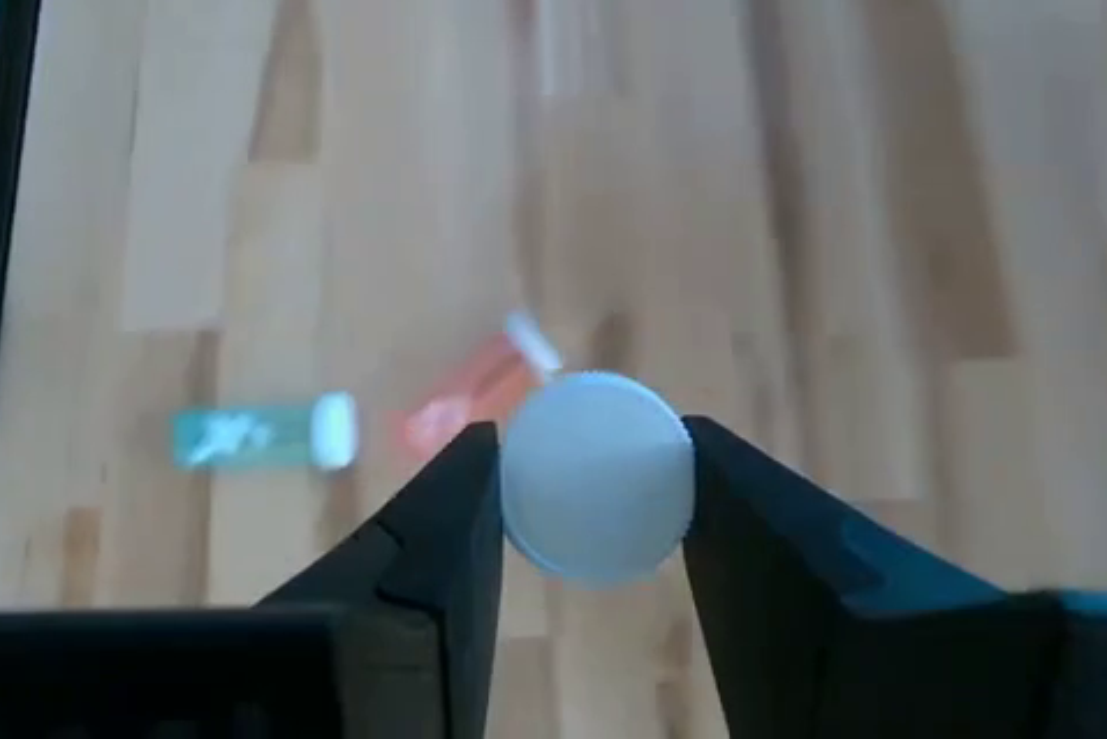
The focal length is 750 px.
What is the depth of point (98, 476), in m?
0.287
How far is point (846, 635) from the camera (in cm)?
5.7
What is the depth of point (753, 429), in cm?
27.9
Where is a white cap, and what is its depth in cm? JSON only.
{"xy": [596, 441], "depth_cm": 9.7}
